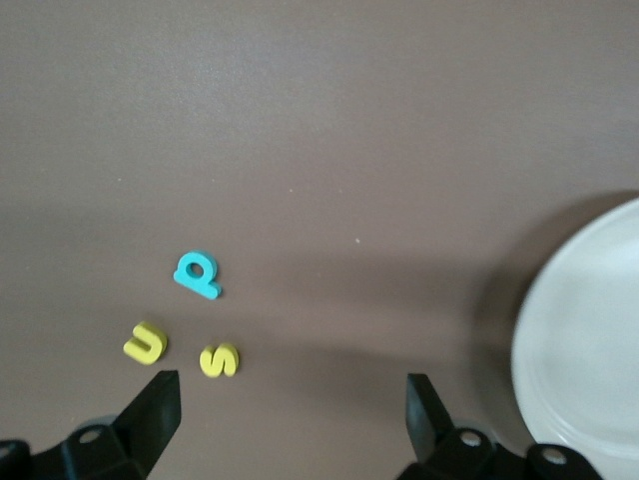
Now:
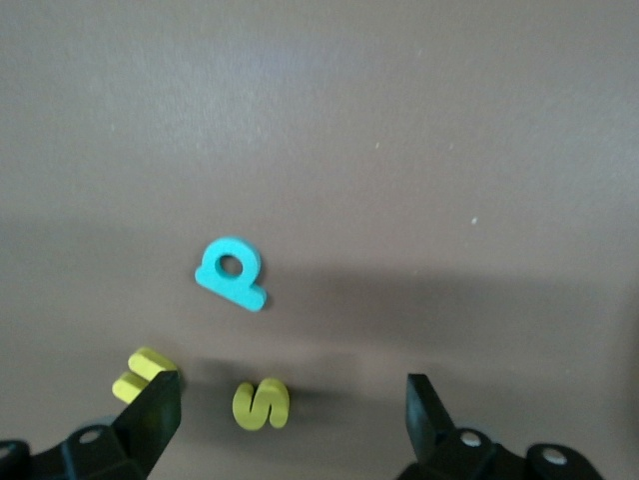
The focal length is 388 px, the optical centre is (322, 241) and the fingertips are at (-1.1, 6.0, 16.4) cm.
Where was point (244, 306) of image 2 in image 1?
[204, 296]
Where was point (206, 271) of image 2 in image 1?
[180, 273]
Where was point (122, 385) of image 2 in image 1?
[129, 345]
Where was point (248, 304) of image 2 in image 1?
[207, 294]
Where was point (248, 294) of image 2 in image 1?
[207, 288]
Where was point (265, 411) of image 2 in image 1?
[221, 364]
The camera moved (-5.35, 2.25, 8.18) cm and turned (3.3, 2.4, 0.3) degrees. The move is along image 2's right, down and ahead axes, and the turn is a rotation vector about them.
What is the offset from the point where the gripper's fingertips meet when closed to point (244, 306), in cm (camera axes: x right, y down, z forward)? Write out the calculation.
In image 1: (204, 296)
Lens distortion: small
Without the rotation = (204, 296) rotated by (-3.3, -2.4, -0.3) degrees = (185, 321)
Disparity in x = 185 - 244 = -59 px
Pixels from centre = 185 - 322 = -137 px
Depth = (focal length * move right - pixels from centre * move ahead) / disparity = (388 * (-5.35) - (-137) * 8.18) / (-59) = (-2075.8 - (-1120.66)) / (-59) = -955.14 / (-59) = 16.2 cm
Right of the camera = (x - centre x) * depth / focal length = (244 - 322) * 16.2 / 388 = -3.3 cm
Down from the camera = (y - centre y) * depth / focal length = (306 - 241) * 16.2 / 388 = 2.7 cm
Offset = (right, down, depth) - fingertips = (-3.3, 2.7, 16.2) - (-1.1, 6.0, 16.4) = (-2.2, -3.3, -0.2) cm
Between the fingers? no
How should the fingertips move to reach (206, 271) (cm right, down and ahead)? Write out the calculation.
In image 1: (180, 273)
Lens distortion: small
Without the rotation = (180, 273) rotated by (-3.3, -2.4, -0.3) degrees = (160, 297)
Disparity in x = 160 - 206 = -46 px
Pixels from centre = 160 - 322 = -162 px
Depth = (focal length * move right - pixels from centre * move ahead) / disparity = (388 * (-5.35) - (-162) * 8.18) / (-46) = (-2075.8 - (-1325.16)) / (-46) = -750.64 / (-46) = 16.3 cm
Right of the camera = (x - centre x) * depth / focal length = (206 - 322) * 16.3 / 388 = -4.9 cm
Down from the camera = (y - centre y) * depth / focal length = (271 - 241) * 16.3 / 388 = 1.3 cm
Offset = (right, down, depth) - fingertips = (-4.9, 1.3, 16.3) - (-1.1, 6.0, 16.4) = (-3.8, -4.7, -0.1) cm
Between the fingers? no
